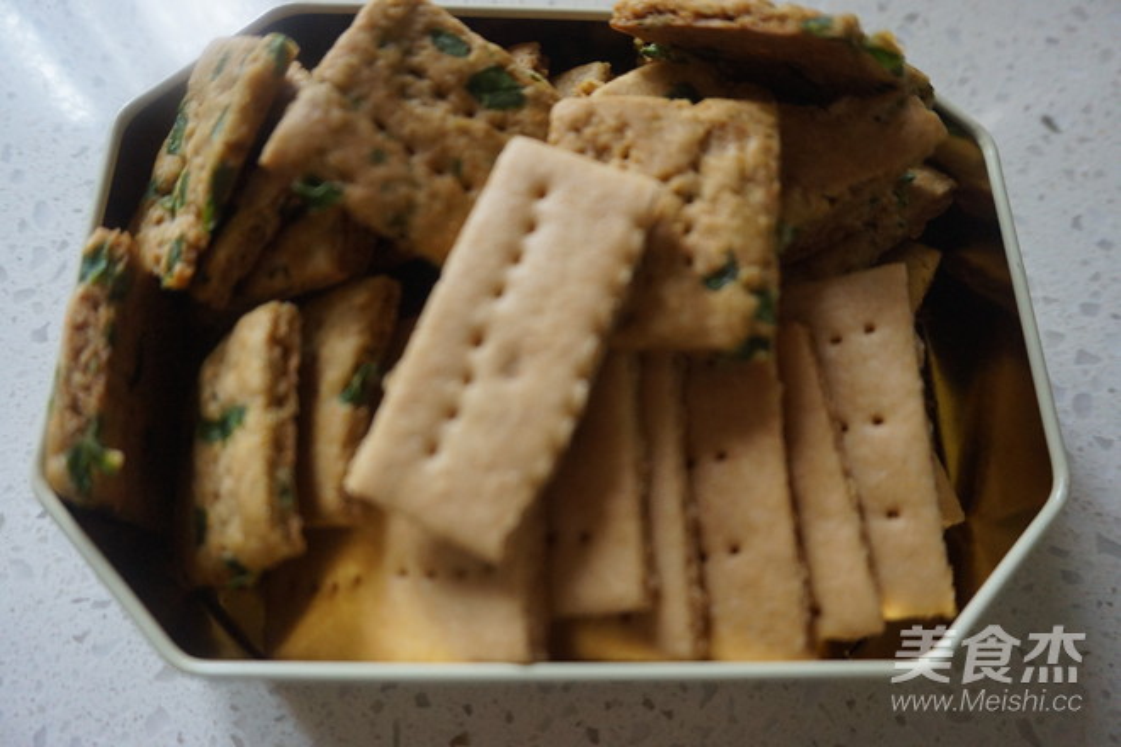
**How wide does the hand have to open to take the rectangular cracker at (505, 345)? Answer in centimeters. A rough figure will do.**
A grasp on the rectangular cracker at (505, 345) requires a jaw opening of about 3 centimeters.

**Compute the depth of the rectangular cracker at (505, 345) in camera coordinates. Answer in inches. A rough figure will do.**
Relative to the camera, the rectangular cracker at (505, 345) sits at a depth of 9 inches.

